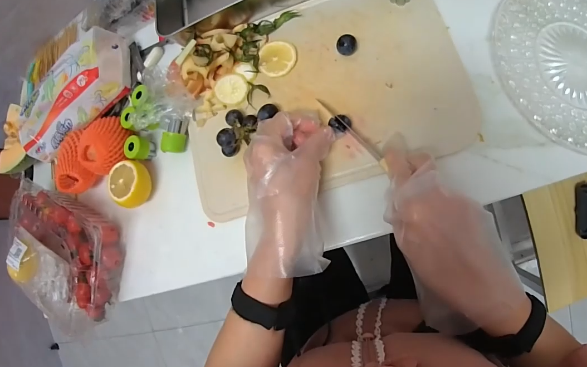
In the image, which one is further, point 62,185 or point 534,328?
point 62,185

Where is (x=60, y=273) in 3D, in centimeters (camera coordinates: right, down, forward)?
(-30.9, 10.7, 36.2)

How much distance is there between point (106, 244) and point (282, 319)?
11.02 inches

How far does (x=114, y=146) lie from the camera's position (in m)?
0.41

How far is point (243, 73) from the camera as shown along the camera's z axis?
40.1cm

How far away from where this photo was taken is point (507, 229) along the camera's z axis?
2.793 feet

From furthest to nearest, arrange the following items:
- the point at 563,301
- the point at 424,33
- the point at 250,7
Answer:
1. the point at 563,301
2. the point at 250,7
3. the point at 424,33

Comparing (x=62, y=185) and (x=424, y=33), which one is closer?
(x=424, y=33)

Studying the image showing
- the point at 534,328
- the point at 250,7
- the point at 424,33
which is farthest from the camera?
the point at 250,7

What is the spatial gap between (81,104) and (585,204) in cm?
88.8

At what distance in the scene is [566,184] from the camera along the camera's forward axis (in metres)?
0.52

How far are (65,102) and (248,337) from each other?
1.340 ft

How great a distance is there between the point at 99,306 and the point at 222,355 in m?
0.23

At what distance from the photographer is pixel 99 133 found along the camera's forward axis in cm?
39.6

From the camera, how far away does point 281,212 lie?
30.5 cm

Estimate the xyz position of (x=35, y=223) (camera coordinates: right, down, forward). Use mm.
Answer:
(-384, 46, 397)

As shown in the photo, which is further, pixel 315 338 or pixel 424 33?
pixel 315 338

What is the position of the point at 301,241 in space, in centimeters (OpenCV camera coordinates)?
(0.7, 5.1, 30.3)

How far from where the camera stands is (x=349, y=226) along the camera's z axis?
35.9 centimetres

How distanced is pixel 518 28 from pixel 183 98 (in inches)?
16.07

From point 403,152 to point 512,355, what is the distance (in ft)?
0.74

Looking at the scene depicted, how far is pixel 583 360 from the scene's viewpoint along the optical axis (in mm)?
197

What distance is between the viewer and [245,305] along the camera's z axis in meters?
0.32
